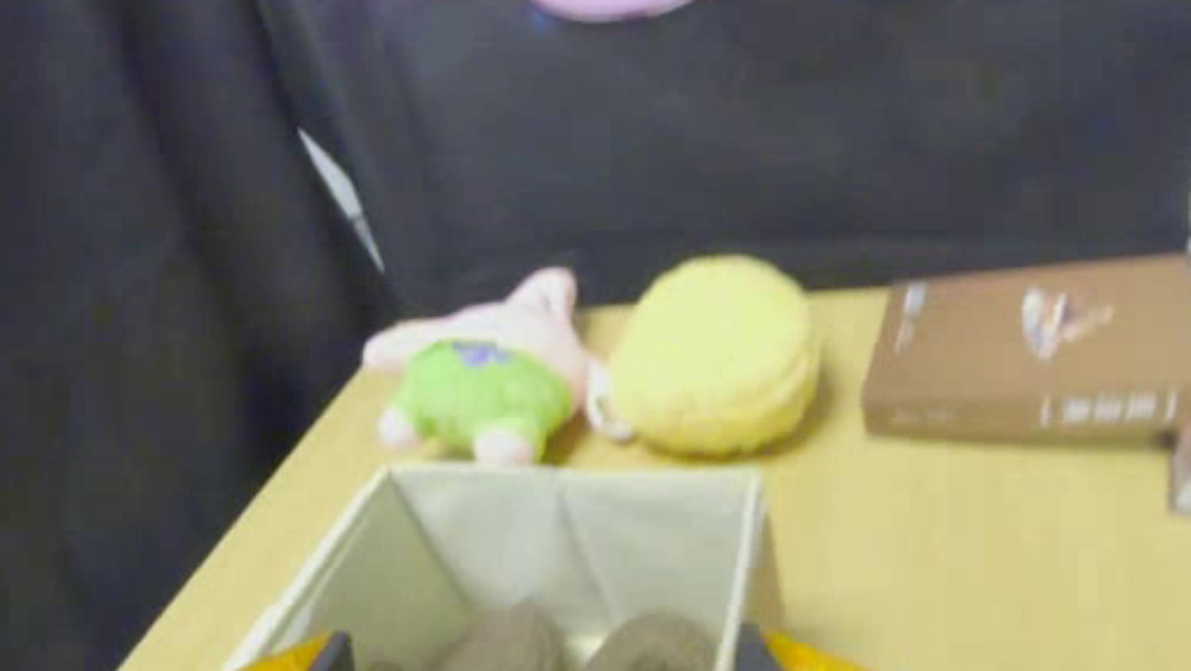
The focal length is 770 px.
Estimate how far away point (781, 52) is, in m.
0.757
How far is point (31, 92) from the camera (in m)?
0.641
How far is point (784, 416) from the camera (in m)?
0.534
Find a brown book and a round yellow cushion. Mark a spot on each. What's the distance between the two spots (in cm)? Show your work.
Brown book: at (1051, 350), depth ≈ 47.9 cm
Round yellow cushion: at (716, 362), depth ≈ 53.8 cm
Offset in the image plane ≈ 24.9 cm
Depth offset = 53.8 − 47.9 = 5.9 cm
Distance = √(offset in the image plane² + depth offset²) = √(24.9² + 5.9²) = 25.6 cm
